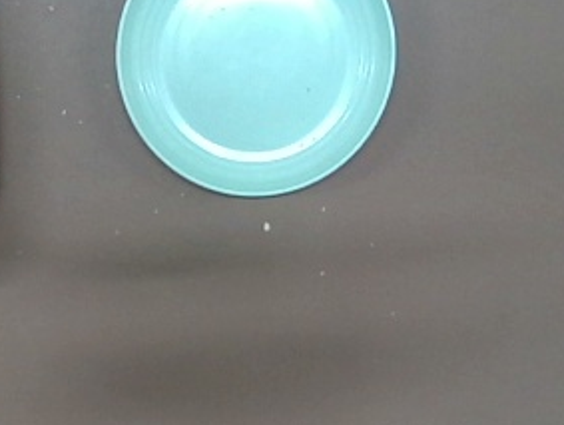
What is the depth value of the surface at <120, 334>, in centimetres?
61.5 cm, roughly.
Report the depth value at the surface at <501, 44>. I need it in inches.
Somewhere near 23.5 in.
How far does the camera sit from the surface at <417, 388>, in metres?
Depth: 0.646 m.
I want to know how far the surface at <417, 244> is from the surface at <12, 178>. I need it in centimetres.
About 32.0 cm, straight-line.
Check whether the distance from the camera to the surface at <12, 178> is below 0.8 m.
Yes
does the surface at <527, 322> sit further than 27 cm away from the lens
Yes
